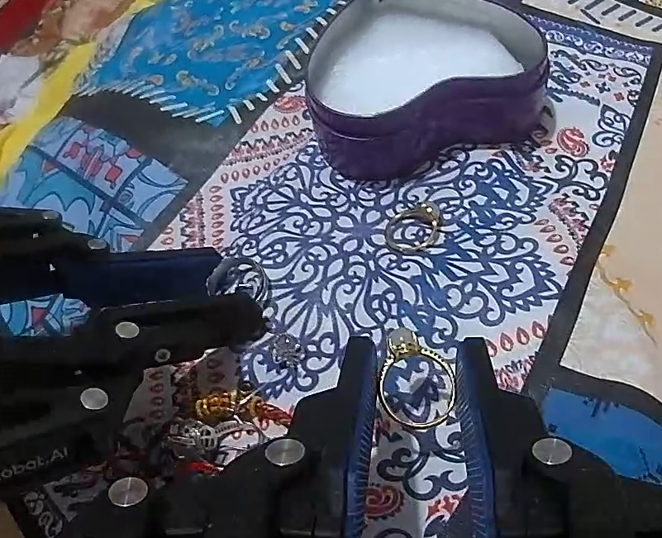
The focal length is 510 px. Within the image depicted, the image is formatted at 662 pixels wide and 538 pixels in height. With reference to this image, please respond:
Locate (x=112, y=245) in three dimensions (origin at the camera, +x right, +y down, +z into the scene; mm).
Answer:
(-100, -9, 220)

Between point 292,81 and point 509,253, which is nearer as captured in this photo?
point 509,253

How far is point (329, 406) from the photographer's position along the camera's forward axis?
95 millimetres

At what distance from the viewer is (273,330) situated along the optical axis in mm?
171

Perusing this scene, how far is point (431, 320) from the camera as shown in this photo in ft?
0.510

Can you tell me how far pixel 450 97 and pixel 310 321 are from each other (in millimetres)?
95

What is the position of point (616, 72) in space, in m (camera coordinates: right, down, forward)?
(0.134, -0.093, 0.203)

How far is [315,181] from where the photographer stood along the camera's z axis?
8.12 inches

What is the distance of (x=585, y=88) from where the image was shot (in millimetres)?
204

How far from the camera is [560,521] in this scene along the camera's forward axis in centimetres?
6.4

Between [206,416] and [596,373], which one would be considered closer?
[596,373]

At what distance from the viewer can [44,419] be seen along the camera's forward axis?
0.331 feet

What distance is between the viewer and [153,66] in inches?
12.23

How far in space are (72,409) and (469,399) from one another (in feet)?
0.291

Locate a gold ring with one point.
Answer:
(415,382)

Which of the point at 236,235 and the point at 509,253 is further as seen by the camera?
the point at 236,235

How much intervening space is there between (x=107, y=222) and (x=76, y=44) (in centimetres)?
77.2

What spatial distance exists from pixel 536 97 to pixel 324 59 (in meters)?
0.090
